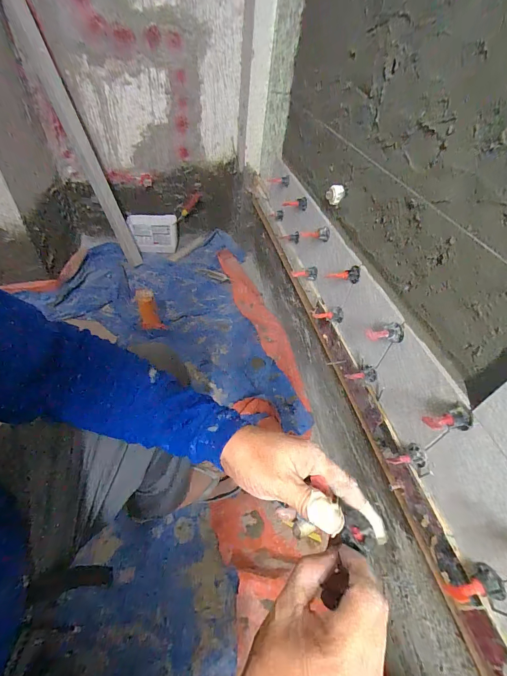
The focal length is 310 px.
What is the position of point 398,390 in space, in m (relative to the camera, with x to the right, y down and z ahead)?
(0.230, 0.084, 0.492)

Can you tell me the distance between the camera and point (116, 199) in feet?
4.511

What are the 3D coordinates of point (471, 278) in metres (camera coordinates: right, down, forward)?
(0.262, -0.072, 0.373)

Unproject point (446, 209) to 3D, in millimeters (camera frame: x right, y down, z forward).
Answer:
(241, -161, 388)

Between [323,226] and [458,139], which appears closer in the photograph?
[458,139]

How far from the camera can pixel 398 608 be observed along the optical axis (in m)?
0.584

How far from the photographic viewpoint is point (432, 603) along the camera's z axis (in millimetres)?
498

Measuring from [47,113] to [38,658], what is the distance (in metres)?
1.504

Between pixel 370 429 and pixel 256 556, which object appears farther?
pixel 256 556

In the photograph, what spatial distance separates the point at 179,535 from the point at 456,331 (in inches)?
27.62

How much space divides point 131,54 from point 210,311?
94.0 cm

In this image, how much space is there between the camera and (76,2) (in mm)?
978

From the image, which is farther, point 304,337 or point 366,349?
point 304,337

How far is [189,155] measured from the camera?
1338 millimetres

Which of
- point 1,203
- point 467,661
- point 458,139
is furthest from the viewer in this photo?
point 1,203

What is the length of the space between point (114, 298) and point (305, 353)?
76.8 centimetres

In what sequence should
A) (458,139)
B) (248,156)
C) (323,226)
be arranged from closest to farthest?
(458,139) < (323,226) < (248,156)

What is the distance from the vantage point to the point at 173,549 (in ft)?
2.280

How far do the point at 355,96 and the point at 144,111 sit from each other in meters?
0.945

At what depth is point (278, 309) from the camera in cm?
116.8

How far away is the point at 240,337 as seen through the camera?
1152mm

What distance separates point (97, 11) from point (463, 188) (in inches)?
52.96

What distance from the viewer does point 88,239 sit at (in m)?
1.363
